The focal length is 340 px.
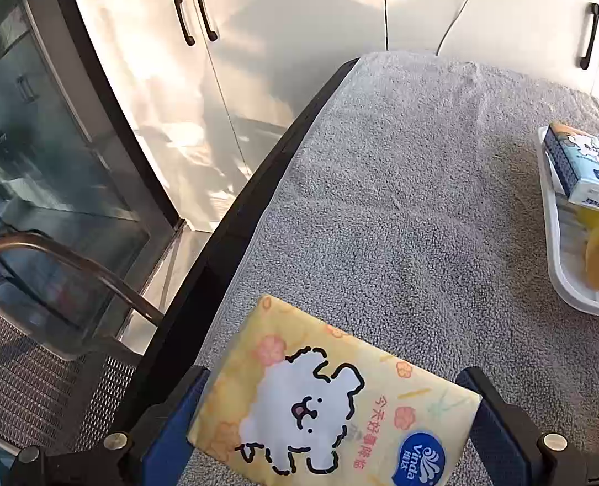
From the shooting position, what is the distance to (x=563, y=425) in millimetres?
122

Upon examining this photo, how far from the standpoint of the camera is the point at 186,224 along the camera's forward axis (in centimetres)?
129.1

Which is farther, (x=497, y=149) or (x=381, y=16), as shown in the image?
(x=381, y=16)

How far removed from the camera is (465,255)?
7.93 inches

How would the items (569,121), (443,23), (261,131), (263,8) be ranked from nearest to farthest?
(569,121), (443,23), (263,8), (261,131)

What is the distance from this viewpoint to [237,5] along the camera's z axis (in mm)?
541

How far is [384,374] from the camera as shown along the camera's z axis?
0.084 metres

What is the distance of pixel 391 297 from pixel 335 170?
12.5cm

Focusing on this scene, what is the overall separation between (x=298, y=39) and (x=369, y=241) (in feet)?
1.720

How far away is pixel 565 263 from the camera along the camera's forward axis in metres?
0.184

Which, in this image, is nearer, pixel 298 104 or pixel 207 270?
pixel 207 270

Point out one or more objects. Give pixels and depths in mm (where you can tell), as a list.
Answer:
- grey towel [392, 236]: 220 mm
- mesh chair [5, 357]
- yellow tissue pack [337, 418]: 80 mm
- blue tissue pack [585, 170]: 167 mm

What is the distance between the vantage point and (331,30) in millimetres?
533

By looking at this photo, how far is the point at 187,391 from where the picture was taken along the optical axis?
91 millimetres

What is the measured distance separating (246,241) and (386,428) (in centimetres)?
19.2

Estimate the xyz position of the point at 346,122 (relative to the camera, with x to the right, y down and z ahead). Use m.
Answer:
(0.044, -0.122, 0.325)

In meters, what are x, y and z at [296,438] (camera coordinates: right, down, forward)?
(-0.002, 0.050, 0.078)

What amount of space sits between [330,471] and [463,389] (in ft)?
0.140
